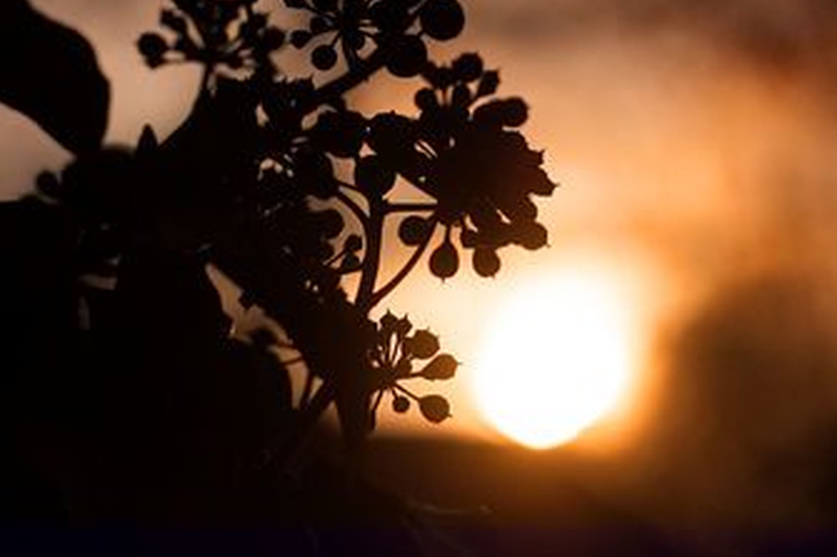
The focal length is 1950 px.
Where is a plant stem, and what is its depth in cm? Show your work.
Position in the image: (371, 258)
Opposite edges: (363, 313), (376, 203)
Size in pixels = √((376 - 363)² + (313 - 203)²) = 111 px
Real size ≈ 2.6 cm
Depth = focal length × real size / size in pixels = 1950 × 2.6 / 111 = 45.7 cm
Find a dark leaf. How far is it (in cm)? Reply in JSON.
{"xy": [18, 51], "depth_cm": 40.0}
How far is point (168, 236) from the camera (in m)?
0.393
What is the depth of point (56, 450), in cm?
38.5
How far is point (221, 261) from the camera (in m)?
0.416
